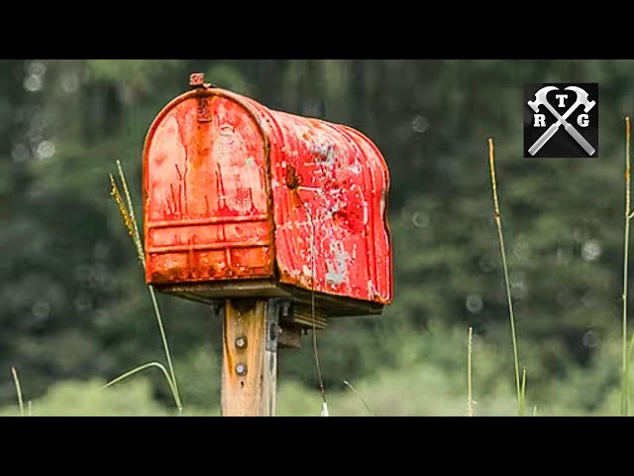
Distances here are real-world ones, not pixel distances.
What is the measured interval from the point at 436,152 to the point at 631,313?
18.4 ft

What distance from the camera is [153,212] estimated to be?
8.76m

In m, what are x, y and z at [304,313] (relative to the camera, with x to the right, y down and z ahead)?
(-0.03, 0.19, 9.09)

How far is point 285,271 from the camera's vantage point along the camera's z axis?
8.41 m

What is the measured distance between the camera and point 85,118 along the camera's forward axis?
43.0 m

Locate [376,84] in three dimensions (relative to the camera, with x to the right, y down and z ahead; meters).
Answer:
(0.71, -1.82, 43.78)

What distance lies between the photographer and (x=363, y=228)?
365 inches

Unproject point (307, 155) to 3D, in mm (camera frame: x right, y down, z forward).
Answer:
(-22, -196, 8750)

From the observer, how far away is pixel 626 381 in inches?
269

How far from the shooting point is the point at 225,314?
345 inches

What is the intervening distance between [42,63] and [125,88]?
8.09 ft

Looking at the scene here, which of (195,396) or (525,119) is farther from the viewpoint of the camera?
(195,396)

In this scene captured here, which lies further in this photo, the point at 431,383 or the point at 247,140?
the point at 431,383

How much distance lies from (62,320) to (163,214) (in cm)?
3126

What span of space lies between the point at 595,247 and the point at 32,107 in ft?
24.4

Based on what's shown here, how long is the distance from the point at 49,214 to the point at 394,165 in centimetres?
392

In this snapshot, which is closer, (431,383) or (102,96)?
(431,383)

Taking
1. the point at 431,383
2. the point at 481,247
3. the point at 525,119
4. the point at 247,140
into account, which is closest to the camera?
the point at 247,140

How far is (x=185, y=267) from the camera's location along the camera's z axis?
28.3 ft

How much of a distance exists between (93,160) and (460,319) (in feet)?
16.0

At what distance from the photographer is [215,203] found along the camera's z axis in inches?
337

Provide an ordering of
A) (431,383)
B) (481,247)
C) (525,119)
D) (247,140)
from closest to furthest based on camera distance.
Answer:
(247,140)
(525,119)
(431,383)
(481,247)

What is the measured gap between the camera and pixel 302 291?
8.70 m
